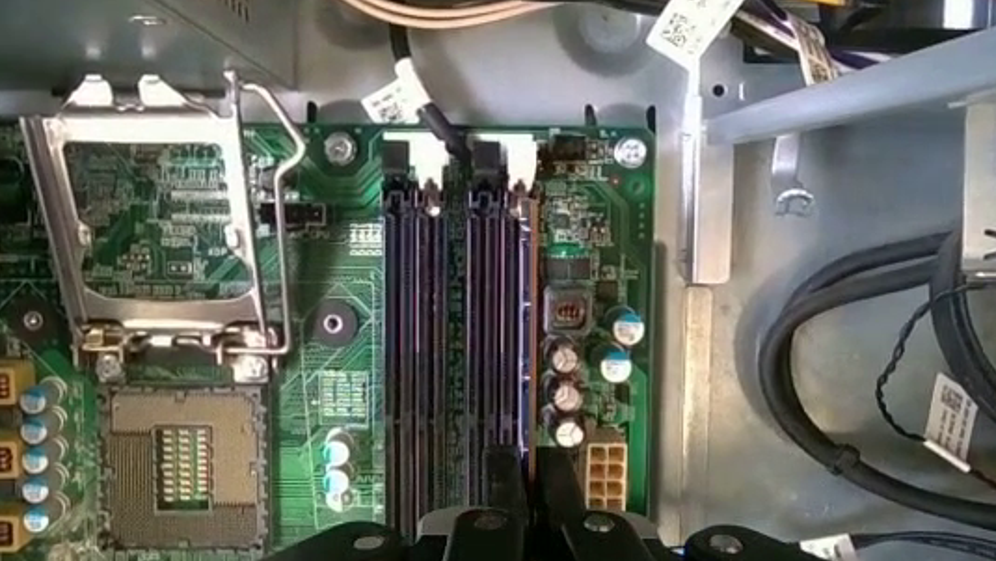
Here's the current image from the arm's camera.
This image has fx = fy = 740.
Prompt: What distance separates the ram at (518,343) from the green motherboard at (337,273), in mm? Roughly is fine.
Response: roughly 48 mm

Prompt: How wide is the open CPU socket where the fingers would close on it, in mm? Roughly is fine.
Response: Something like 40 mm.

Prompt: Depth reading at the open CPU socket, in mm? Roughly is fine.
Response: The camera is 185 mm from the open CPU socket.

